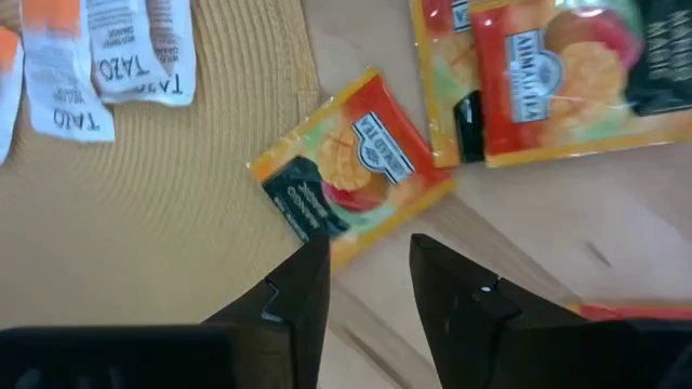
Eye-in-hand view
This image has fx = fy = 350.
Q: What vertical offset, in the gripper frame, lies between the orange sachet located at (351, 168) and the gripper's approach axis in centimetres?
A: 0.9cm up.
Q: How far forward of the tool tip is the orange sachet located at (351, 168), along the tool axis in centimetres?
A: 6.3cm.
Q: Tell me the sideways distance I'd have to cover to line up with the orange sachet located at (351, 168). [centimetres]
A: 0.6cm to the left.
